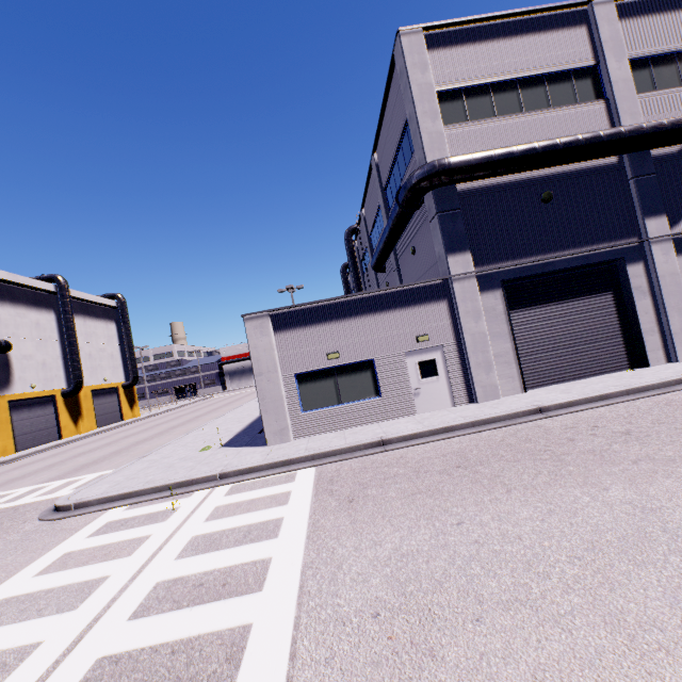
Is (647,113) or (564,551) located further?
(647,113)

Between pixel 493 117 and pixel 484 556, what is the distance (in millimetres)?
15497

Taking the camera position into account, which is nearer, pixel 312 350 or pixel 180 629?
pixel 180 629

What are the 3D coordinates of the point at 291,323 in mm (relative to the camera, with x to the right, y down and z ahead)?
(-1886, -669, 12977)

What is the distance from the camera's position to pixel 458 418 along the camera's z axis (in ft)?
36.6

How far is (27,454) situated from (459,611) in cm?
3498

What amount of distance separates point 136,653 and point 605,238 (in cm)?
1782

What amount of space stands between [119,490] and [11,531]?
2.69m

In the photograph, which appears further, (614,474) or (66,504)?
(66,504)

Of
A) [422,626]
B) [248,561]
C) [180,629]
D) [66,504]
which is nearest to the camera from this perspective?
[422,626]

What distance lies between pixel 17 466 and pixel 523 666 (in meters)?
30.5

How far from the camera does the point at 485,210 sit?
44.1 ft

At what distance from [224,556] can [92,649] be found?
1945 millimetres

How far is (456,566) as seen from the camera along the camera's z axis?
446cm

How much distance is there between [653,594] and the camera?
3467 mm

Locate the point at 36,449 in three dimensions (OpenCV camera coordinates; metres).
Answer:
(-25.64, 9.11, 28.73)

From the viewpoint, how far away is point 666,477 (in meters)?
5.60

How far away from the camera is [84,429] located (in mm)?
36031

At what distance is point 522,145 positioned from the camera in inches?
492

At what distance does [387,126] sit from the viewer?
18.1 metres

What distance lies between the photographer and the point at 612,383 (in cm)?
1188

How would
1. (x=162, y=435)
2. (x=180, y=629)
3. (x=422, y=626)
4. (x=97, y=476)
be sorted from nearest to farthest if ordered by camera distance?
(x=422, y=626) < (x=180, y=629) < (x=97, y=476) < (x=162, y=435)

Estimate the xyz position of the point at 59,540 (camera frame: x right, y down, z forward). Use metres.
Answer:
(-6.64, 4.71, 8.03)
